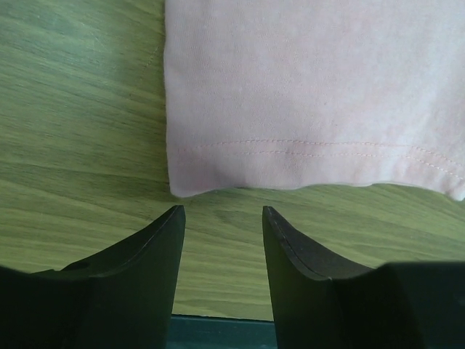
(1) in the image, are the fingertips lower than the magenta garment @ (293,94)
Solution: yes
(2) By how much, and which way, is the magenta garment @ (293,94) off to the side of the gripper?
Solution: 3.3 centimeters to the right
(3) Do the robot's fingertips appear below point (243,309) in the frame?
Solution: no
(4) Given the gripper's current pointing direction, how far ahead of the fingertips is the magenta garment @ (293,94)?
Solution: ~3.1 centimeters
